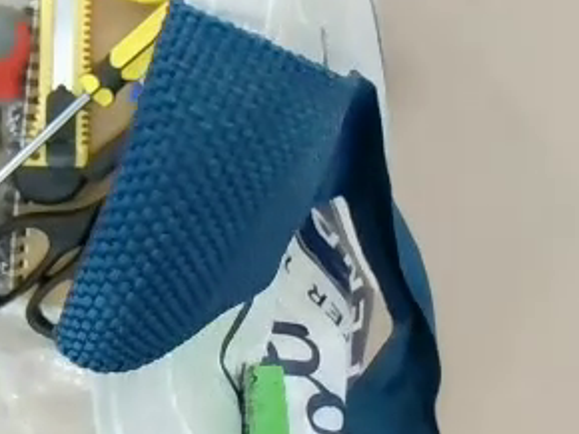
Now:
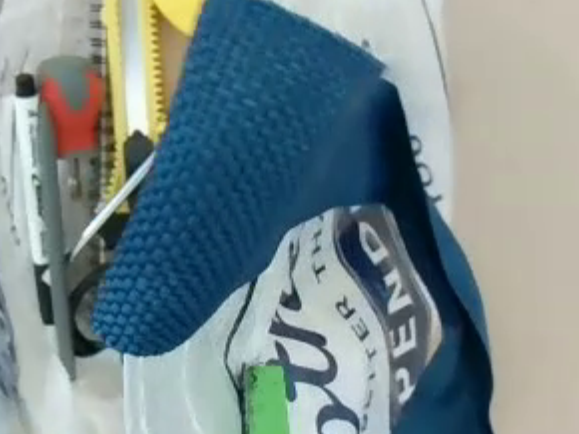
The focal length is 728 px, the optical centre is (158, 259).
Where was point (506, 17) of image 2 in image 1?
[439, 6]
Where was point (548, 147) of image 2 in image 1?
[469, 137]
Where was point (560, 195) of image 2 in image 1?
[476, 186]
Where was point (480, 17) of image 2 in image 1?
[413, 3]
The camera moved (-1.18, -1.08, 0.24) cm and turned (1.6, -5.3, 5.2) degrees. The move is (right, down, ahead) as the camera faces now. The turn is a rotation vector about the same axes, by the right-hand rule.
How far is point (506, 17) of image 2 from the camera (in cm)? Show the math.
In image 1: (439, 6)
Lens distortion: too large to triangulate
Depth by eye ≈ 30.8 cm
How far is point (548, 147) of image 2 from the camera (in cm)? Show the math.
In image 1: (469, 137)
Lens distortion: too large to triangulate
Depth by eye ≈ 31.5 cm
